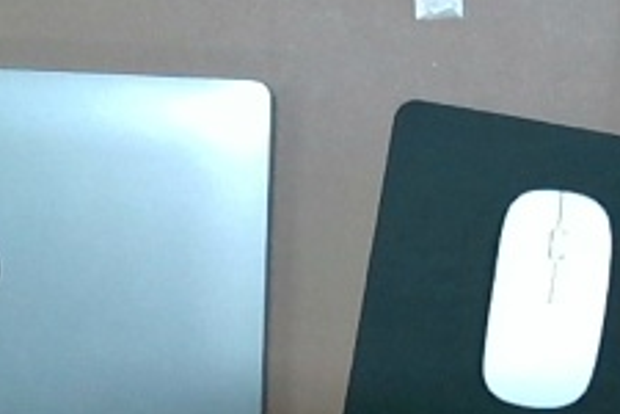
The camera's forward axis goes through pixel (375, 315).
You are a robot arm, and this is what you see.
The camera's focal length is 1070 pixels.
> Please state where the white mouse is relative to the camera as three numbers (x, y, z) in centimeters, using axes x right, y down, z forward.
9.2, -2.9, 55.8
